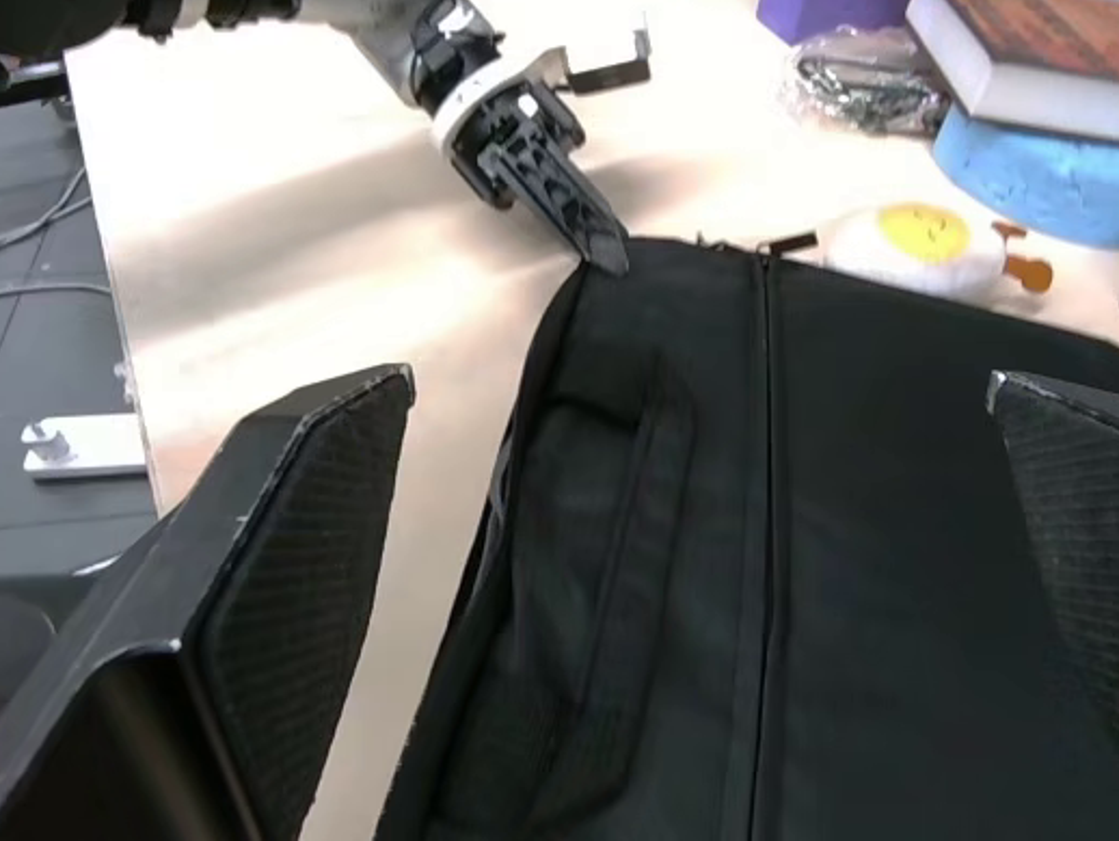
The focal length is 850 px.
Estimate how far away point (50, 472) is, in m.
1.070
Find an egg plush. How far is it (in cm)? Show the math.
Pixel: (923, 247)
Opposite edges: (834, 228), (1050, 276)
Size in pixels = √((1050 − 834)² + (276 − 228)²) = 221 px
True size ≈ 11.6 cm
Depth = focal length × true size / size in pixels = 850 × 11.6 / 221 = 44.6 cm
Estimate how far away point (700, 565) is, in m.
0.273
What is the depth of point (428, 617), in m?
0.285
